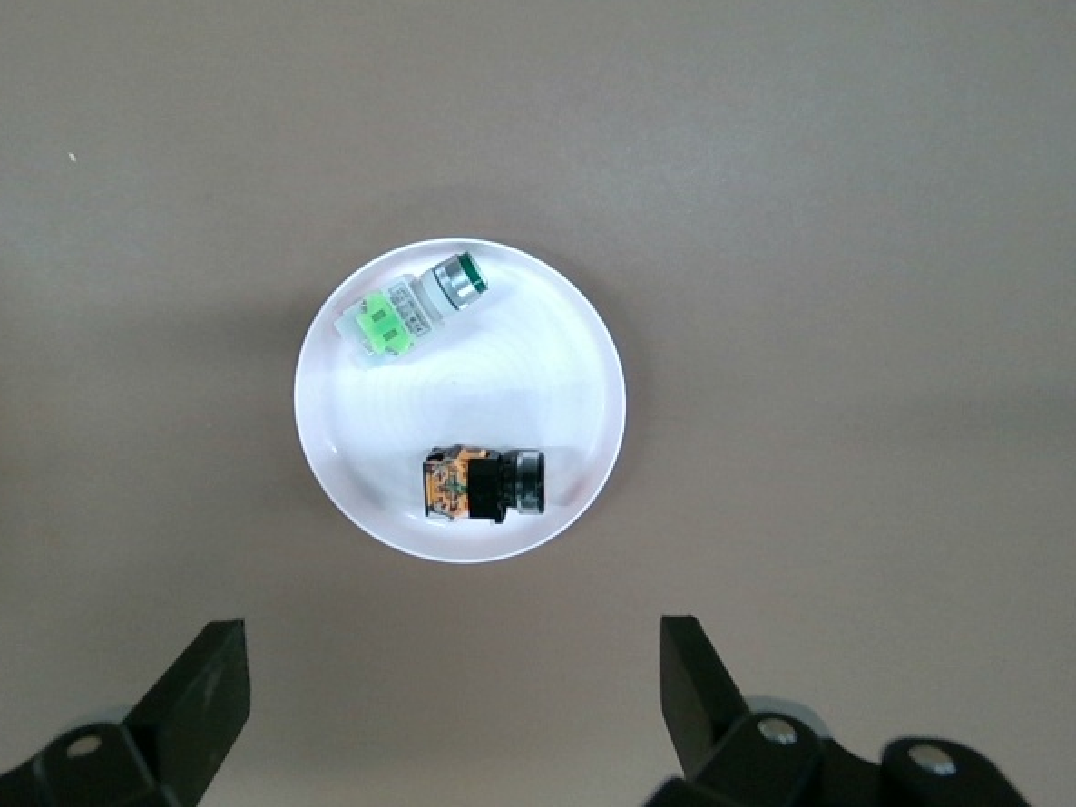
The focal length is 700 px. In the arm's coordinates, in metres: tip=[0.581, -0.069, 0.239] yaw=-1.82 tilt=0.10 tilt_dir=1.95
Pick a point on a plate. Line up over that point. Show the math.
Plate: at (521, 370)
Going straight down, the gripper lands at: (512, 403)
Gap right in the picture ≈ 0.005 m
Gap up in the picture ≈ 0.019 m
Picture right, in the arm's axes = (cos(yaw), sin(yaw)) = (cos(-1.82), sin(-1.82)) = (-0.247, -0.969)
Picture up, in the arm's axes = (-sin(yaw), cos(yaw)) = (0.969, -0.247)
Move = gap right · picture right + gap up · picture up = 0.005 · (-0.247, -0.969) + 0.019 · (0.969, -0.247) = (0.017, -0.010) m
Target = tip + move = (0.581, -0.069) + (0.017, -0.010) = (0.598, -0.079) m
Distance to move = √(0.017² + (-0.010)²) = 0.01972 m
Already lined up (within 0.02 m)? 0.01972 < 0.02, so yes
